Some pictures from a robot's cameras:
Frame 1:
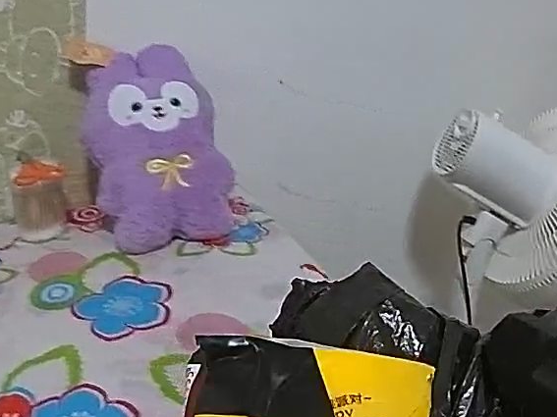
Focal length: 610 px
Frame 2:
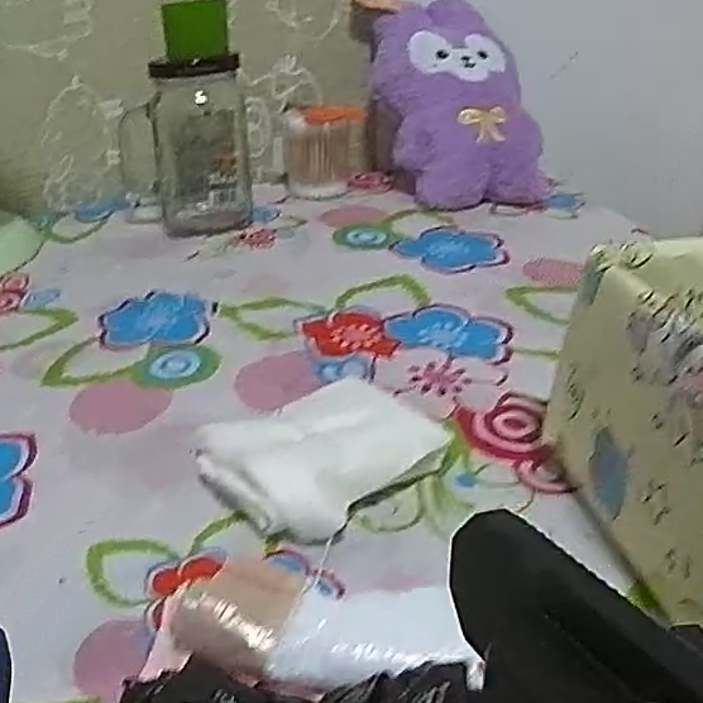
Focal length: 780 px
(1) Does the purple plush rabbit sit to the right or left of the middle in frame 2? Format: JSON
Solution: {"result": "right"}
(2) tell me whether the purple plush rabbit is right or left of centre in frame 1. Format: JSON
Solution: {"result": "left"}
